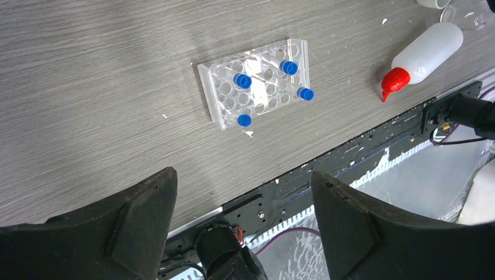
> How wide should I open the fingers to get around the squeeze bottle seen at (x=439, y=42) (meters)? Roughly is fine. Number only.
0.06
> I need the length of the squeeze bottle seen at (x=439, y=42). Report lengths in meters. Roughly is fine. Number only.
0.15
> Estimate depth: the squeeze bottle seen at (x=439, y=42). Report lengths in meters. Roughly is fine. Number only.
0.40
